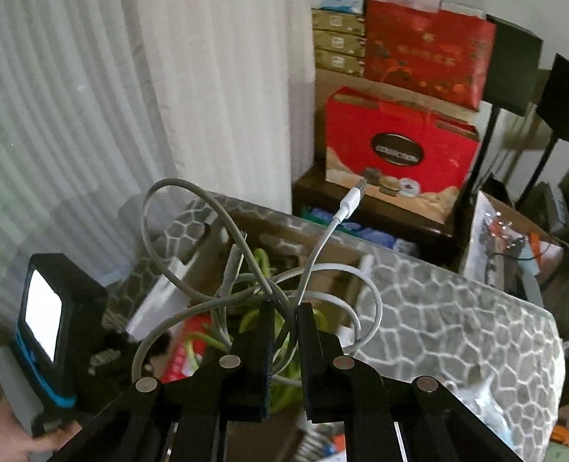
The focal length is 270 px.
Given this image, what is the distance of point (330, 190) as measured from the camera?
68.7cm

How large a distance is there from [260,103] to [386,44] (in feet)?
1.042

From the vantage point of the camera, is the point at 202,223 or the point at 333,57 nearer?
the point at 202,223

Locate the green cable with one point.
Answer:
[260,264]

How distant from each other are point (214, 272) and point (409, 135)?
1.471 ft

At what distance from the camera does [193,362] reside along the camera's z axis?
0.207 metres

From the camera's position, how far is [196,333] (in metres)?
0.225

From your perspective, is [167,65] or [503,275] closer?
[167,65]

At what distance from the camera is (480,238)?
50.6 centimetres

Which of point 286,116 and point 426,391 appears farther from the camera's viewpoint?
point 286,116

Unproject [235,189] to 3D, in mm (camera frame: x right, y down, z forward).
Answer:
(-99, -84, 536)

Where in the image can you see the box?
[335,272]

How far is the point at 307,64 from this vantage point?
552 millimetres

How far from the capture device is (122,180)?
0.412 meters

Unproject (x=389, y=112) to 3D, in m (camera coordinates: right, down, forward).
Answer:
(0.207, -0.236, 0.472)

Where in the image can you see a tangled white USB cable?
[256,294]

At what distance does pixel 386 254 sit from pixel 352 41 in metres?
0.493

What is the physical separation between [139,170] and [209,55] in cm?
21.8

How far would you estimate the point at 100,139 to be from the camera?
336 mm

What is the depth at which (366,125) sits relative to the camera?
519mm
